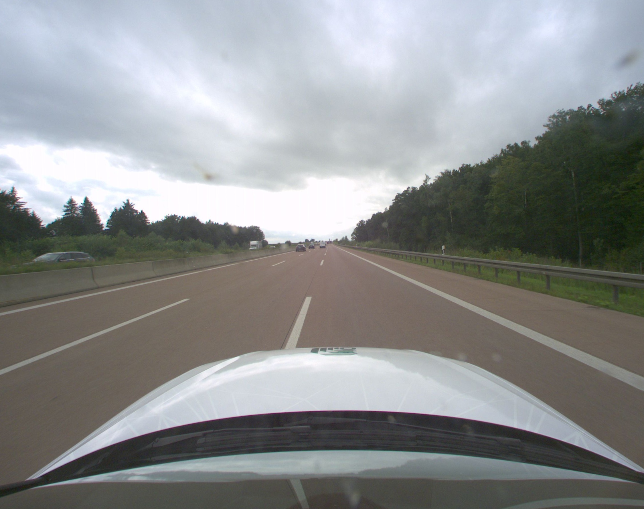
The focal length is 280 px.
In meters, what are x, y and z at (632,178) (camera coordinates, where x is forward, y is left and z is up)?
(36.66, -42.78, 10.31)

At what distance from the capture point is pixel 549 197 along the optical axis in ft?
150

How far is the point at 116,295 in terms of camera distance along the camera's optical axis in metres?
9.02

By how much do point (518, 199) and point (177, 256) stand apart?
62705mm

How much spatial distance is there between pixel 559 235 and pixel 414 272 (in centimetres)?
4905

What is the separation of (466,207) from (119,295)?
72728 mm

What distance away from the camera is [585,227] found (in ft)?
156

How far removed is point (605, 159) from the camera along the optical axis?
130 ft

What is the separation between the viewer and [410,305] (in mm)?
6795

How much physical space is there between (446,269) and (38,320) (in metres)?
15.3

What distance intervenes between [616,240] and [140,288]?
63.6m

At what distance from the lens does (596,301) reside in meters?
6.52

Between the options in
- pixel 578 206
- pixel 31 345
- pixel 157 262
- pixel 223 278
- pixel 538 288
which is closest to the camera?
pixel 31 345

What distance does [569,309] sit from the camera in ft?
19.5

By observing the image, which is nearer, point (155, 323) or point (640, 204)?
point (155, 323)

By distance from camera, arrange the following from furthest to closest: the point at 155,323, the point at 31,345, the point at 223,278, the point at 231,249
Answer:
1. the point at 231,249
2. the point at 223,278
3. the point at 155,323
4. the point at 31,345

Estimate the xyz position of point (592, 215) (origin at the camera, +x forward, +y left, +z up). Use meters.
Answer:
(44.05, -44.30, 6.40)

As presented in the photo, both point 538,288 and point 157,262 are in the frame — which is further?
point 157,262

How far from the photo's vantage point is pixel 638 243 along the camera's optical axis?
36.3 meters

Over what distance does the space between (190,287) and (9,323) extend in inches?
187

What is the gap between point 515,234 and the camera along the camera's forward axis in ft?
172

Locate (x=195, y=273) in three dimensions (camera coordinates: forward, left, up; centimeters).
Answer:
(1582, 711, -101)

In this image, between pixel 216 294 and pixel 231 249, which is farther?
pixel 231 249
